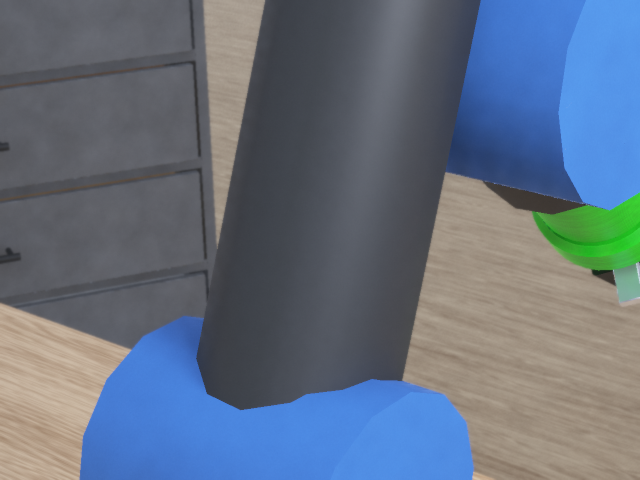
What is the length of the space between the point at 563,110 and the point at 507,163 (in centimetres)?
3.9

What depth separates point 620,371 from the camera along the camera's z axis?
2.68 metres

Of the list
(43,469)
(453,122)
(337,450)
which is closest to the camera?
(337,450)

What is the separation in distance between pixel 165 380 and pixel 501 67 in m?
0.17

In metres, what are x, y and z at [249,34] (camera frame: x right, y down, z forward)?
(-0.215, -0.625, 4.844)

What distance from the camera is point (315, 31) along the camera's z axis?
0.56m

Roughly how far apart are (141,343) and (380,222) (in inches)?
4.43

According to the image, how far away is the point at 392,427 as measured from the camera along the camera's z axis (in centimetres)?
56.2

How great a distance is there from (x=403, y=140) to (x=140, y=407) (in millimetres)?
140

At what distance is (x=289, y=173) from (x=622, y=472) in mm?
1907

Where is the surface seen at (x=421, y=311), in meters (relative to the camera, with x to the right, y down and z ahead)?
(0.187, 0.132, 2.931)

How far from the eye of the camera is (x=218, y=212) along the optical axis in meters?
3.44

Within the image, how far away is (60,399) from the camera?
1042mm

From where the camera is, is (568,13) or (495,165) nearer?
(568,13)

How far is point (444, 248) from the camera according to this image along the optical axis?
10.536 feet

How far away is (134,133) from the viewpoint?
2201 millimetres

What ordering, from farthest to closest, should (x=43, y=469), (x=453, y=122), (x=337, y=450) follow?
(x=43, y=469)
(x=453, y=122)
(x=337, y=450)

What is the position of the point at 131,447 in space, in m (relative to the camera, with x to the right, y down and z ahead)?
(-0.070, 0.077, 0.588)

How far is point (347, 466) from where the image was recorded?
1.788 ft

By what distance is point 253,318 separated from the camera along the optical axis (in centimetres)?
57.0

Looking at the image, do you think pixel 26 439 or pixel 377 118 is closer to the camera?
pixel 377 118

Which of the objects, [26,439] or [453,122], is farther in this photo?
[26,439]
